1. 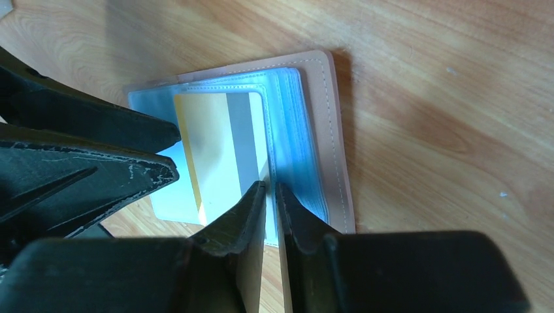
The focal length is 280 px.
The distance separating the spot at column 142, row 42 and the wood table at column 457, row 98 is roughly 7 inches.
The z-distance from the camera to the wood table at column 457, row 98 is 4 inches.
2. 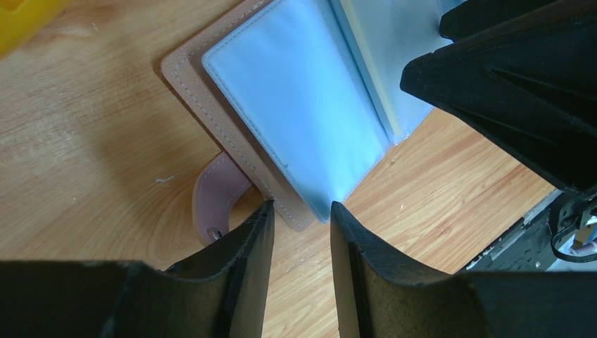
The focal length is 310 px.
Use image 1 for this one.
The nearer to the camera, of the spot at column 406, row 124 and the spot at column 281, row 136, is the spot at column 406, row 124.
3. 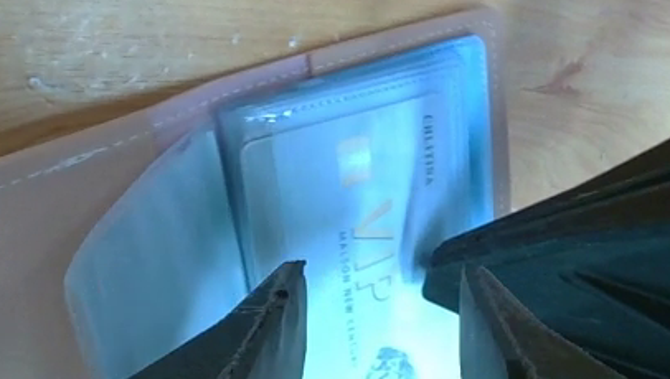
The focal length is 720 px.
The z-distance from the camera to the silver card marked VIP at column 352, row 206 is 7 inches.
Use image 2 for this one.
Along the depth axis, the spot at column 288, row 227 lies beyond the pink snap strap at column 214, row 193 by 1 inch.
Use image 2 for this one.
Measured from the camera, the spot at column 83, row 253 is 5 inches away.
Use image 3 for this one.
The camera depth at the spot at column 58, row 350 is 6 inches.
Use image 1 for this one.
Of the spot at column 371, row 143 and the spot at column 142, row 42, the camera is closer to the spot at column 371, row 143.
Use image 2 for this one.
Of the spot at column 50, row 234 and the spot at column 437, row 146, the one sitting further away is the spot at column 437, row 146.
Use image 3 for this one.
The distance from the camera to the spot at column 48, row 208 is 5 inches.
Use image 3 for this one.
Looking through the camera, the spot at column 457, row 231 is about 7 inches away.
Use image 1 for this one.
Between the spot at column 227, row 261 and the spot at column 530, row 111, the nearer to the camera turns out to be the spot at column 227, row 261.
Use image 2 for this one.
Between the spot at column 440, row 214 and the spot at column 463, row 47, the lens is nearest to the spot at column 463, row 47.
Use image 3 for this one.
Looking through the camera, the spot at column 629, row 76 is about 10 inches away.
